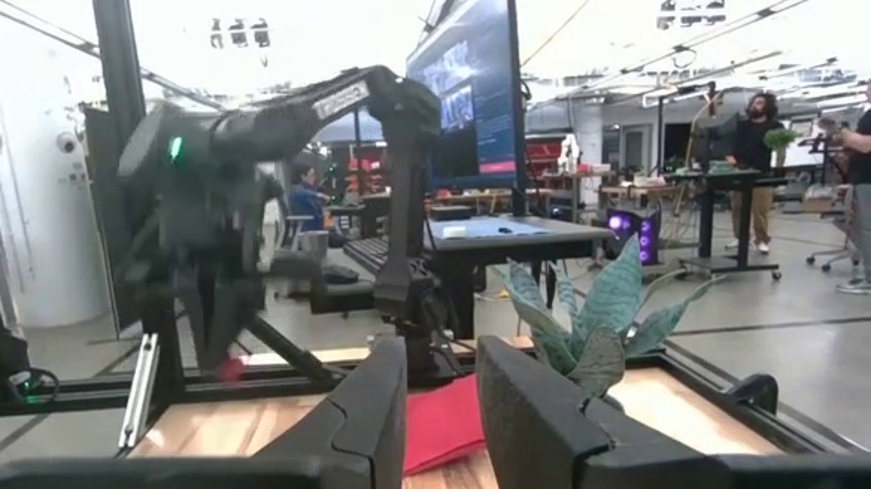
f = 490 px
Operator: how far forward along the gripper's pointing direction is the potted plant at x=583, y=351 relative to the finger tips
(Unit: cm) Leave out the unit.
Robot: 29.2
Operator: On which side, left or right, of the fingers is the potted plant at x=583, y=351?
Robot: right
